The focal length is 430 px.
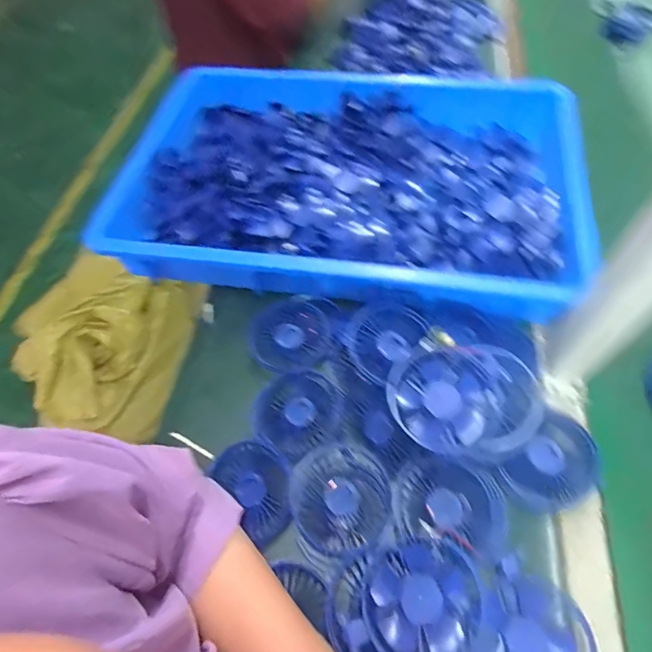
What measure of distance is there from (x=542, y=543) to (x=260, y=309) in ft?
1.177

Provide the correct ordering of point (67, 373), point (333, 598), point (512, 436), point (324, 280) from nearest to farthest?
1. point (333, 598)
2. point (512, 436)
3. point (324, 280)
4. point (67, 373)

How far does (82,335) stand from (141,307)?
5.81 inches

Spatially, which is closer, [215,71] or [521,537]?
[521,537]

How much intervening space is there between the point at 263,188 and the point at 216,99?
0.594 feet

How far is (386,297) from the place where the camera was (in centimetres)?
46.2

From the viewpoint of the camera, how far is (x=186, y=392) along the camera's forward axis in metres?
0.528

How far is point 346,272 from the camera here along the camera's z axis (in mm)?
490

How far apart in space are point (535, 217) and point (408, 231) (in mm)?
150

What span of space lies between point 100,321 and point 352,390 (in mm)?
816

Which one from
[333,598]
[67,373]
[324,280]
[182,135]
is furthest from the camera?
[67,373]

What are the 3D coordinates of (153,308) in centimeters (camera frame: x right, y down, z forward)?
(-43.3, -4.3, 108.8)

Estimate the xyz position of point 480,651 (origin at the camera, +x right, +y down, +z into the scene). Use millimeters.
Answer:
(114, 240, 320)

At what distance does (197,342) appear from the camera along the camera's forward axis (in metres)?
0.528

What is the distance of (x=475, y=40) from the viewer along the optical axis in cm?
75.0

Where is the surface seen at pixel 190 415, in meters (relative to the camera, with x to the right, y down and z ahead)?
(-0.164, 0.108, 0.525)

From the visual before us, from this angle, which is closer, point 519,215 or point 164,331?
point 519,215

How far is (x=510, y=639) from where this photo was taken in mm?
329

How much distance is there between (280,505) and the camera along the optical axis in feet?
1.263

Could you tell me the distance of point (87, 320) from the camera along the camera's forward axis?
1.030 metres

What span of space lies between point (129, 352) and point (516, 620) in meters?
0.994

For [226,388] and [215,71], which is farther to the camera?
[215,71]

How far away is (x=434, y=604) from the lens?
327 millimetres
